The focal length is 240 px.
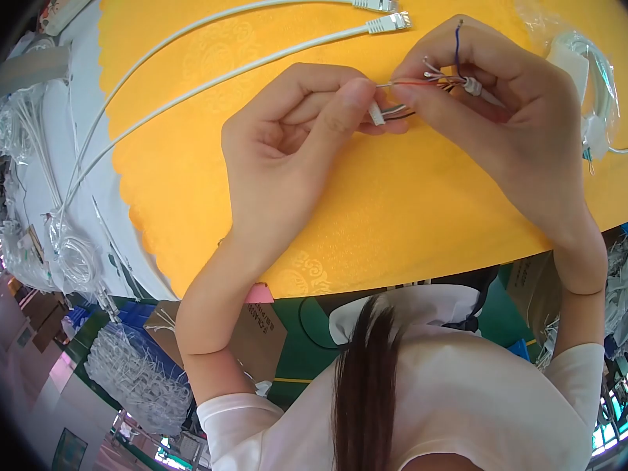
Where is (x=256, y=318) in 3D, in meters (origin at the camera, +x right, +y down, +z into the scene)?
(-0.284, 0.405, 1.112)

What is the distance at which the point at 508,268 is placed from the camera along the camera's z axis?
933 mm

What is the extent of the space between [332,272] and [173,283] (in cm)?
19.9

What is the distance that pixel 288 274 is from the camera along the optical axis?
0.219 metres

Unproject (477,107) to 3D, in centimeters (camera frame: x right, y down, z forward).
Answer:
(7.3, -5.8, 7.8)

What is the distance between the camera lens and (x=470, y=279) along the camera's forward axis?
11.85 inches

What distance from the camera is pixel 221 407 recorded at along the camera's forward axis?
177mm

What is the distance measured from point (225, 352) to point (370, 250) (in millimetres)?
206

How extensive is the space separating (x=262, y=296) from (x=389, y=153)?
17.8 cm

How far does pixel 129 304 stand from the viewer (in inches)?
60.93

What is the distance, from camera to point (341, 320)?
0.358m

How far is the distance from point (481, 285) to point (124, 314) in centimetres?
227.2

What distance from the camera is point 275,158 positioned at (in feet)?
0.344

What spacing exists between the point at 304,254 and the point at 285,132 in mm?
116

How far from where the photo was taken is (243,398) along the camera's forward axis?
0.194m

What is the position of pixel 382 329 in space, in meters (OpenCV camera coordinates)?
(0.067, 0.094, 0.219)

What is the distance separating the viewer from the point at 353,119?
89 mm
